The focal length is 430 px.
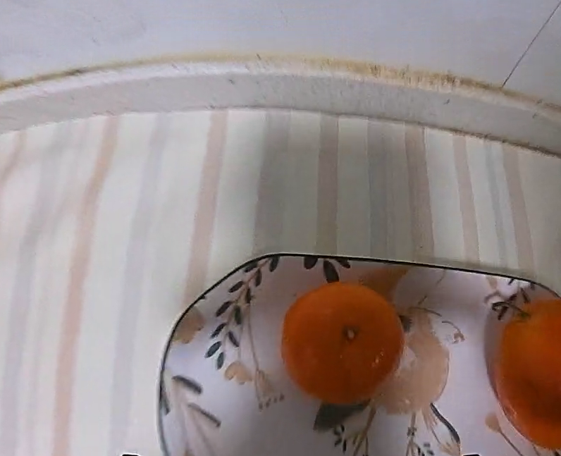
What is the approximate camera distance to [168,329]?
25.0 centimetres

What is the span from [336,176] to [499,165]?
133 mm

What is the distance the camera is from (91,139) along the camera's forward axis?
1.010ft

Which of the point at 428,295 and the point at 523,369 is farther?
the point at 428,295

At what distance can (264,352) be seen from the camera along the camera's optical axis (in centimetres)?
23.7

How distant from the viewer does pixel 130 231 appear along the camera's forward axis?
27.7 centimetres

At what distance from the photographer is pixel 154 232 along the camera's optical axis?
0.277 m

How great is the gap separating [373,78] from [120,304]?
224 mm

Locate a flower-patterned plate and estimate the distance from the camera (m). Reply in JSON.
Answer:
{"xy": [225, 426], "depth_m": 0.219}

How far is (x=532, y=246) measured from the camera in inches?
11.09

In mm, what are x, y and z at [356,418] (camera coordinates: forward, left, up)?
(224, -44, -107)

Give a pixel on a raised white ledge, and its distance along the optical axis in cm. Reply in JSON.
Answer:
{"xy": [296, 81], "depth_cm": 29.0}

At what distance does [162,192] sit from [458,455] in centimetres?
25.6

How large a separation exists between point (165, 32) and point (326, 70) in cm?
11.0

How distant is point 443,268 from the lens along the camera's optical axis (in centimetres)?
24.0

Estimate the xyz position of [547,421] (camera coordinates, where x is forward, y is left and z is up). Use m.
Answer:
(0.174, -0.139, -0.091)

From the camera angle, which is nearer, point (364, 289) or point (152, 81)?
point (364, 289)

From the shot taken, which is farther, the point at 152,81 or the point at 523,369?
the point at 152,81

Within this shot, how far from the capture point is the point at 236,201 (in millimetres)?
286
